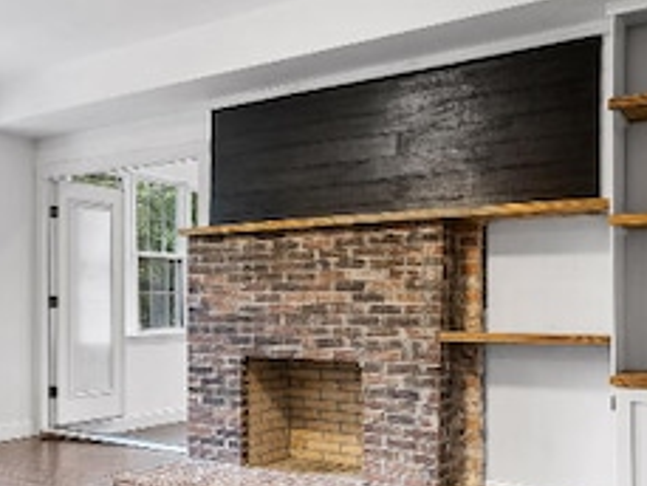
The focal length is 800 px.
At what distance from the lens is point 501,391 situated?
15.7ft

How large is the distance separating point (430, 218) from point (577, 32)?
1150 mm

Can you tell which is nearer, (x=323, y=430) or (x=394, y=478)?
(x=394, y=478)

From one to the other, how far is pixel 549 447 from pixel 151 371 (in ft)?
13.3

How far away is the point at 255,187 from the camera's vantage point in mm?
5325

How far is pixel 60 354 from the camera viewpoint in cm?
645

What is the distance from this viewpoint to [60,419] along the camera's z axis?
21.1 feet

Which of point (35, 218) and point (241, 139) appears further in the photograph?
point (35, 218)

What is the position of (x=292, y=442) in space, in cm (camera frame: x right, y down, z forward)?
(-24, 142, 568)

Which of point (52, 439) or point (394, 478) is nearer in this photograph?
point (394, 478)

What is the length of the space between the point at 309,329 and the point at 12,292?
277 centimetres

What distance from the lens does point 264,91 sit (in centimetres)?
540

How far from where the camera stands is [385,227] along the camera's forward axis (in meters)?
4.84

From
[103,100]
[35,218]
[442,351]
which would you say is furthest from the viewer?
[35,218]

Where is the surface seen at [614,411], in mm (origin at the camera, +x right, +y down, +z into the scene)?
(1304, 808, 4125)

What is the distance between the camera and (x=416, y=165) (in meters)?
4.84

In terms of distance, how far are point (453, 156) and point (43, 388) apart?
3.83 m

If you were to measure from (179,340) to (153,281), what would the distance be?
703 millimetres

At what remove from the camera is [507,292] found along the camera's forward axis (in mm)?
4789

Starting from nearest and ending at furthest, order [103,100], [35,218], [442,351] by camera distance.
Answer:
[442,351] → [103,100] → [35,218]

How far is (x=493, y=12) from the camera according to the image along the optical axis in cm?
431

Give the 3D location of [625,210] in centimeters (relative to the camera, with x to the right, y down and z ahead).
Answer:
(139, -13, 436)

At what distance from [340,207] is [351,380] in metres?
1.25
